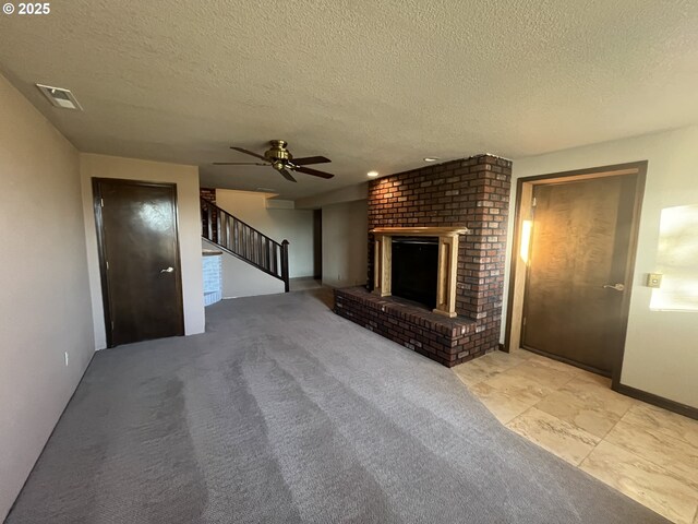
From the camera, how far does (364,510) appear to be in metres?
1.46

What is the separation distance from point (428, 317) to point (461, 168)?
181 cm

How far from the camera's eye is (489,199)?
3234 millimetres

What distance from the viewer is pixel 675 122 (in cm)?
215

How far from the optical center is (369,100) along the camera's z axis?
1.87 m

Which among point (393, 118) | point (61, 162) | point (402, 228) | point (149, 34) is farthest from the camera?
point (402, 228)

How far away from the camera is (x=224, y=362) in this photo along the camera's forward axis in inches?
122

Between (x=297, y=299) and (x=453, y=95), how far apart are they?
195 inches

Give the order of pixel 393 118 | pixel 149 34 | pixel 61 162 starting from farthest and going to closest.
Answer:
pixel 61 162
pixel 393 118
pixel 149 34

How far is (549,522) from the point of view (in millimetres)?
1411

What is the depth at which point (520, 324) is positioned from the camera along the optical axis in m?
3.56

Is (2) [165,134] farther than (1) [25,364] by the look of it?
Yes

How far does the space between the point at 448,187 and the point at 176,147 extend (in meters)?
3.10

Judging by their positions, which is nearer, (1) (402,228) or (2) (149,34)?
(2) (149,34)

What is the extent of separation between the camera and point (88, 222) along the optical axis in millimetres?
3279

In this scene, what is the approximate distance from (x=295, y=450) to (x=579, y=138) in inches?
134

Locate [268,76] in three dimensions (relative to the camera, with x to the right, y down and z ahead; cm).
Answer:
(-44, -102, 157)

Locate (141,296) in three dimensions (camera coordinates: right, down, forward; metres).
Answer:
(-2.64, 0.44, 3.62)

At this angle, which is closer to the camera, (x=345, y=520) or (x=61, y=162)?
(x=345, y=520)

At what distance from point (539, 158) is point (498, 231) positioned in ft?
2.87

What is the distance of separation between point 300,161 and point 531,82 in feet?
5.82

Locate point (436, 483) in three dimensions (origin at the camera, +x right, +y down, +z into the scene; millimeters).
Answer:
(501, 1261, 1625)

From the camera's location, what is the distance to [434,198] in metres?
3.74
